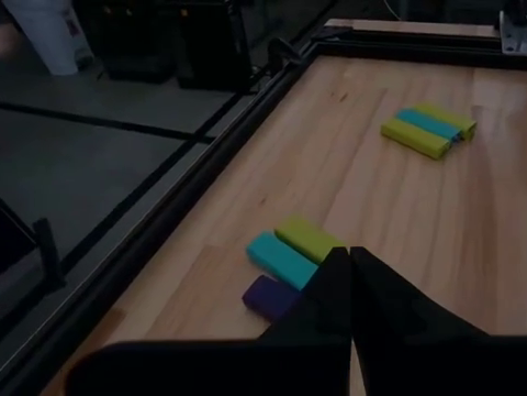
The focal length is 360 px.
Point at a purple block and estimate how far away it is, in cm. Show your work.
Pixel: (269, 297)
Edge pixels: (257, 313), (281, 283)
Span in pixels = √((281 − 257)² + (313 − 283)²) = 38 px
Physical span ≈ 2.7 cm
Depth = focal length × physical span ÷ span in pixels = 360 × 2.7 ÷ 38 = 25.6 cm
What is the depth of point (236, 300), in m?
0.270
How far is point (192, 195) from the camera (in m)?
0.348
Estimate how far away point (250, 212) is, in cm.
33.7
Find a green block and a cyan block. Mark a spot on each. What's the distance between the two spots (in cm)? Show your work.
Green block: pixel (304, 237), depth ≈ 29.3 cm
Cyan block: pixel (272, 254), depth ≈ 28.2 cm
Difference across the image ≈ 2.8 cm
Depth difference = 29.3 − 28.2 = 1.1 cm
Total distance = √(difference across the image² + depth difference²) = √(2.8² + 1.1²) = 3.0 cm
